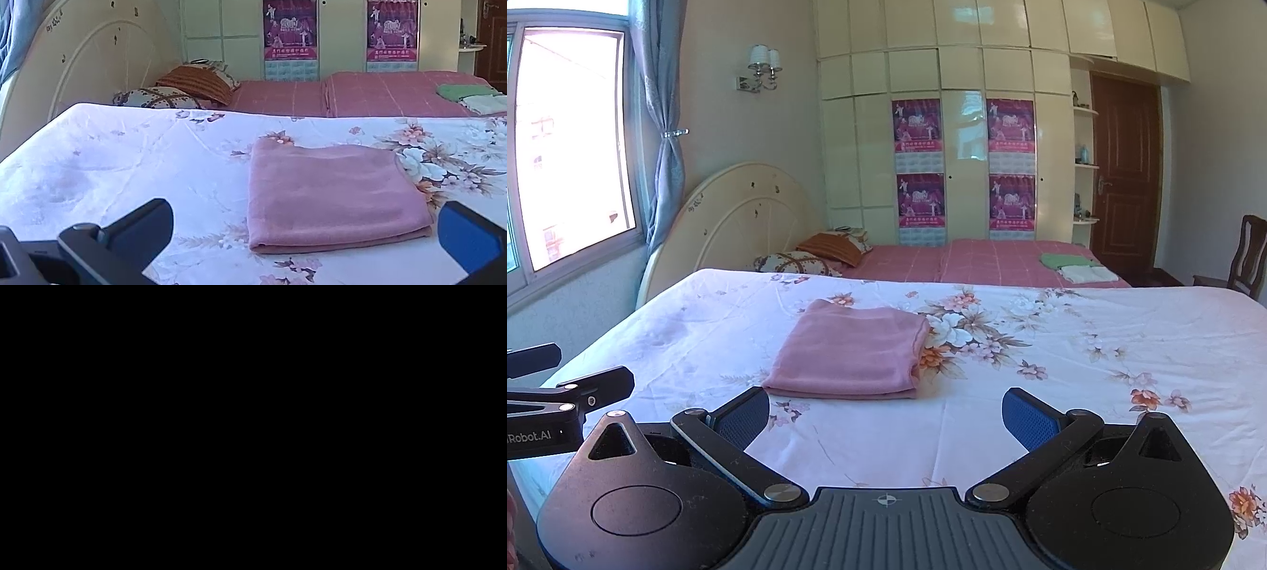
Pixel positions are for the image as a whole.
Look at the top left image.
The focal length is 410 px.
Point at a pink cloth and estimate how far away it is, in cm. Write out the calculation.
Location: (335, 195)
Endpoints: (248, 195), (417, 189)
Size in the image = sqrt((417 - 248)^2 + (195 - 189)^2) = 169 px
True size: about 23.9 cm
Depth = focal length * true size / size in the image = 410 * 23.9 / 169 = 58.0 cm
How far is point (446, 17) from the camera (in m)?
2.859
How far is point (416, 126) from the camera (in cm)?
88.0
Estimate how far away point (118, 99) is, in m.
1.631
